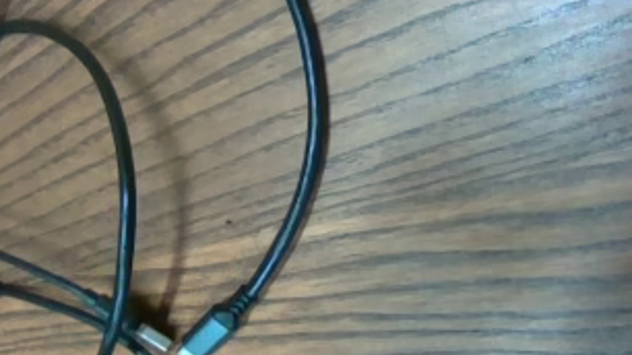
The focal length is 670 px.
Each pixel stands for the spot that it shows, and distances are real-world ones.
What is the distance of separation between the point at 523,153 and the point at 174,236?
11.8cm

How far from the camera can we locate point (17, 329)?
10.82 inches

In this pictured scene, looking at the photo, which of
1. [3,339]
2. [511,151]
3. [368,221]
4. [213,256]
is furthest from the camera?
[3,339]

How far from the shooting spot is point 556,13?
0.165 m

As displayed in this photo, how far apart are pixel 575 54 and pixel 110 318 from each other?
0.554 feet

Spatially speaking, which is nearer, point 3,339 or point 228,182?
point 228,182

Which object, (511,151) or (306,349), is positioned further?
(306,349)

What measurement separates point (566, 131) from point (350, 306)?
3.15 inches

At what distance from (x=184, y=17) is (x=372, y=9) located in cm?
6.2

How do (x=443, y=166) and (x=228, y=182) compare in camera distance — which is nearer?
(x=443, y=166)

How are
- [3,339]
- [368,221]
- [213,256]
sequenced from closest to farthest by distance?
1. [368,221]
2. [213,256]
3. [3,339]

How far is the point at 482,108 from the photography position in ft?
0.578

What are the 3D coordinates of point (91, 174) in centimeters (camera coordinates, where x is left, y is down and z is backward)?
(8.1, -0.1, -23.9)

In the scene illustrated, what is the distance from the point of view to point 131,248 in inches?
8.74

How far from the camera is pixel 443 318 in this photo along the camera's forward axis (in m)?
0.191

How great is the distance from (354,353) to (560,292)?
0.065m

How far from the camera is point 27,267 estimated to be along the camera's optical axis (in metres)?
0.256

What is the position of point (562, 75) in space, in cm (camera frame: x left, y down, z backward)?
(-6.0, -2.4, -16.7)

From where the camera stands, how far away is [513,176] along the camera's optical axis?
17.6cm

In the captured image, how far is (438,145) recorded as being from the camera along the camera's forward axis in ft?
0.600

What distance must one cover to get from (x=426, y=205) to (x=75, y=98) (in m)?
0.131

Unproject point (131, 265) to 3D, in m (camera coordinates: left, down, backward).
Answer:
(0.063, 0.030, -0.224)

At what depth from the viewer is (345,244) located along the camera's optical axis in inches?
7.88
